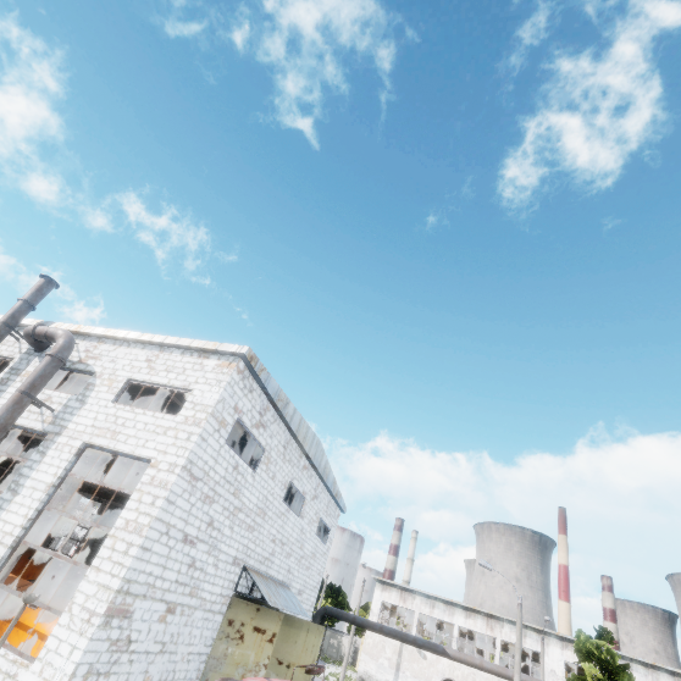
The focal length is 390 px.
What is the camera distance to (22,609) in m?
7.35

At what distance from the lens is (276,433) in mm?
16867

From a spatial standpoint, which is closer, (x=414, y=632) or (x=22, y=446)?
(x=22, y=446)

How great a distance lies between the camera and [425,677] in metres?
37.3

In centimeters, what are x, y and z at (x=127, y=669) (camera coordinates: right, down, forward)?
(-571, 884, 1003)

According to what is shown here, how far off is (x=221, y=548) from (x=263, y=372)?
646 cm

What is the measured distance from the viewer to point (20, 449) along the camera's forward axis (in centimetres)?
3639

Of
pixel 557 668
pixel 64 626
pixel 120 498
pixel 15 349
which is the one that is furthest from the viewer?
pixel 557 668

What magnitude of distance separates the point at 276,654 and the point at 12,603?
11442mm

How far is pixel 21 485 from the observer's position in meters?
12.0

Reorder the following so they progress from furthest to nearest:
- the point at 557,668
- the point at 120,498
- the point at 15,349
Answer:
the point at 557,668 > the point at 120,498 > the point at 15,349

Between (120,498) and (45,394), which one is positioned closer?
(45,394)

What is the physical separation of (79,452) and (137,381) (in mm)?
2855

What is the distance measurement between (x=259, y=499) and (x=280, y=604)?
4.27 m

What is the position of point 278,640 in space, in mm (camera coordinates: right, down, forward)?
(-3020, 14618, 18288)

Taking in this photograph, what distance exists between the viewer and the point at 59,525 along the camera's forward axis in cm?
3077

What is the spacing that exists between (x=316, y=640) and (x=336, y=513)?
8166mm

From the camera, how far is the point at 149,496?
10.9 meters

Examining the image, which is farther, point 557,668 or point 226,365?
point 557,668

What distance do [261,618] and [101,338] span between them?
1305 centimetres

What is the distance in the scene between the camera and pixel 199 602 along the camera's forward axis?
41.8 ft

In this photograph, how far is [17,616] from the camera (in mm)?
7277

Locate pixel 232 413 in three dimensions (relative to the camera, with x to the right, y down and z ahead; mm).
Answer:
(-3806, 2622, 13552)
